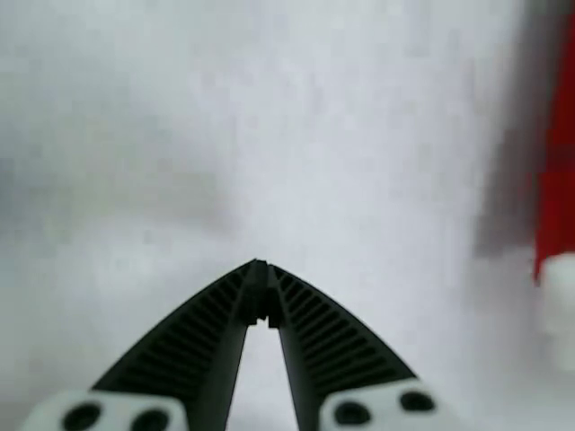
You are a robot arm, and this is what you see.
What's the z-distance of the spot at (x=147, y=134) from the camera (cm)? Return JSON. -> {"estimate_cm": 13.0}
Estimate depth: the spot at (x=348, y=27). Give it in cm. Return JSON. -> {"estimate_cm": 11.8}
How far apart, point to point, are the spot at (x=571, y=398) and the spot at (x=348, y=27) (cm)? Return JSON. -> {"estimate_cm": 18.4}
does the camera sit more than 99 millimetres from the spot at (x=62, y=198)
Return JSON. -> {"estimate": true}
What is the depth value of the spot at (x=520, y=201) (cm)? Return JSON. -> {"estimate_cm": 14.1}
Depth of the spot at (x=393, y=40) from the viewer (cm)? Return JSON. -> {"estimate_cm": 12.0}
